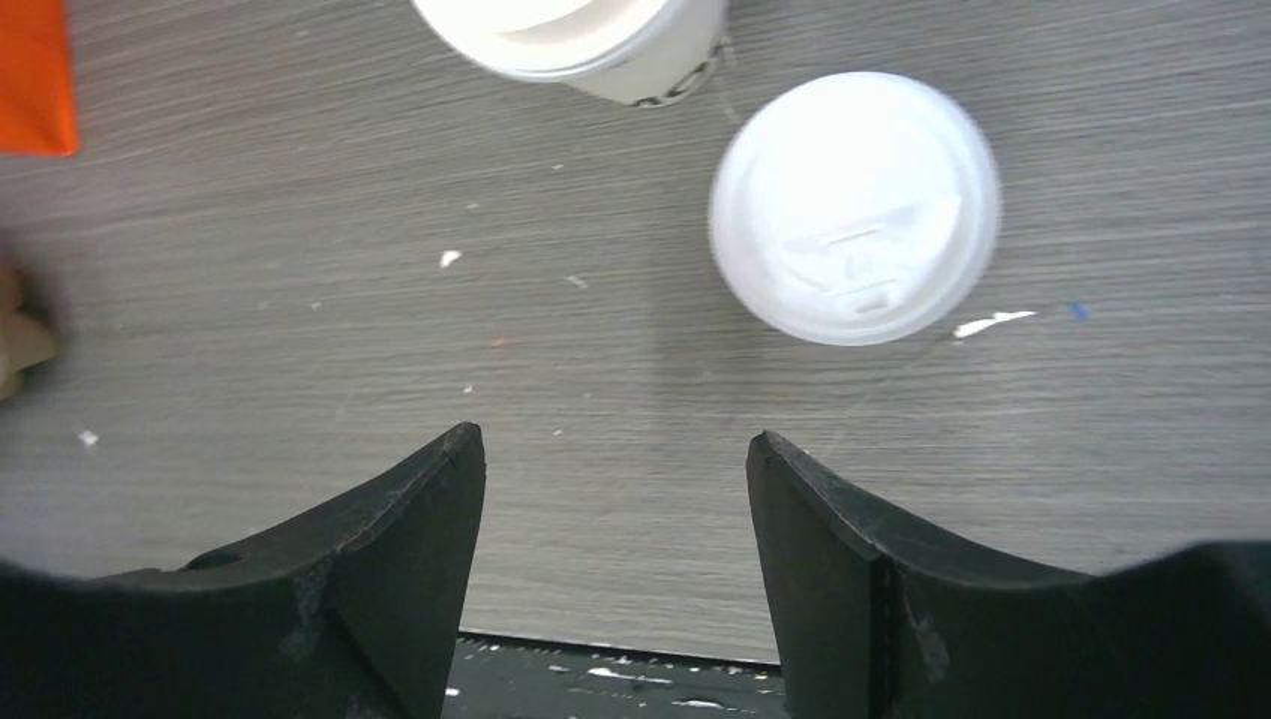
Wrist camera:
The camera is separated from the lid @ (853, 198) by twenty-three centimetres.
The breadth of the lid @ (853, 198) is about nine centimetres.
The cup @ (633, 51) sits seventeen centimetres from the camera.
